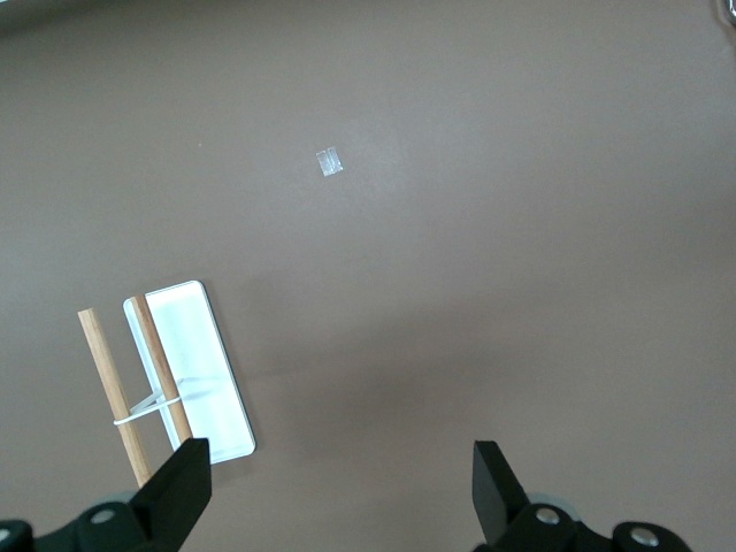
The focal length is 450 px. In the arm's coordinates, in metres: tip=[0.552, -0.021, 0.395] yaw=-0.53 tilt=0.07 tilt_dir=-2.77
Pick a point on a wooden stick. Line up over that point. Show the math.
Wooden stick: pixel (87, 316)
Where the gripper would land: (376, 285)
Gap right in the image ≈ -0.250 m
Gap up in the image ≈ 0.003 m
Image right, in the arm's axes = (cos(yaw), sin(yaw)) = (cos(-0.53), sin(-0.53)) = (0.863, -0.506)
Image up, in the arm's axes = (-sin(yaw), cos(yaw)) = (0.506, 0.863)
Move = gap right × image right + gap up × image up = -0.250 × (0.863, -0.506) + 0.003 × (0.506, 0.863) = (-0.214, 0.129) m
New position = tip + move = (0.552, -0.021) + (-0.214, 0.129) = (0.338, 0.108) m
Length of the move = √((-0.214)² + 0.129²) = 0.250 m
Lined up before moving (within 0.02 m)? 0.250 ≥ 0.02, so no
